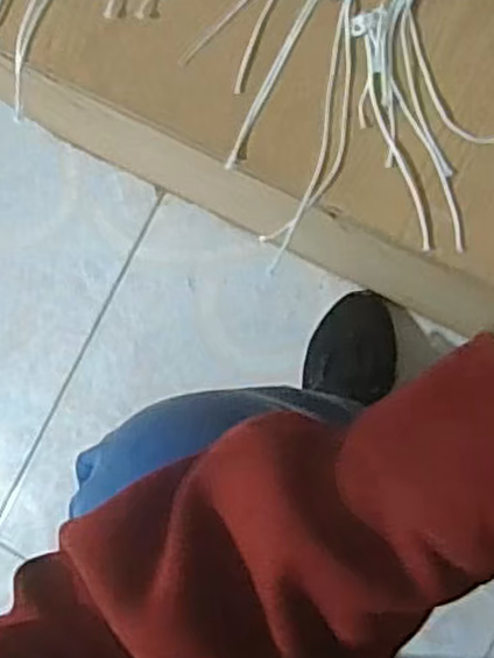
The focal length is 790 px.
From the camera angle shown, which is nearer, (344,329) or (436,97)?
(436,97)

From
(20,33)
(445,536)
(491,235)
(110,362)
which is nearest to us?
(445,536)

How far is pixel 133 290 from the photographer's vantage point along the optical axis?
0.84 meters

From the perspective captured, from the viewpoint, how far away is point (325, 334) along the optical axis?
2.510ft

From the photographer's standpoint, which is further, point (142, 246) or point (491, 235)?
point (142, 246)

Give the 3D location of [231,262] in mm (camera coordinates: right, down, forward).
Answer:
(-15, -69, 816)

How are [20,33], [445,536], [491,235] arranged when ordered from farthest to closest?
[20,33] → [491,235] → [445,536]

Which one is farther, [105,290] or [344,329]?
[105,290]

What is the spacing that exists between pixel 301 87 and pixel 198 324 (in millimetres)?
446

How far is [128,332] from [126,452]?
0.50 metres

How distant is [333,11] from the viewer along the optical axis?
39.7cm

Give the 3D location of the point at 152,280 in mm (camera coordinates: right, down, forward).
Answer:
(-98, -51, 833)

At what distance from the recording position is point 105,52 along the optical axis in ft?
1.39

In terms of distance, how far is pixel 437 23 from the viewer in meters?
0.39

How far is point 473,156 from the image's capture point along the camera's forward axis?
379mm

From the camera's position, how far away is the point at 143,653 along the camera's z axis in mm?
249

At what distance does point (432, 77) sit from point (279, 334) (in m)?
0.46

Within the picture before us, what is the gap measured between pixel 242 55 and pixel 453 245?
0.15 metres

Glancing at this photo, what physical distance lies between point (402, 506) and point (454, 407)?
36 millimetres

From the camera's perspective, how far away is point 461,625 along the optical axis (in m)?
0.76

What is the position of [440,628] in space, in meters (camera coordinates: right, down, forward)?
(0.191, 0.295, 0.765)

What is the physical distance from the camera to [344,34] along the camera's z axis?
15.55 inches

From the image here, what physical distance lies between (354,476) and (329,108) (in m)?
0.21
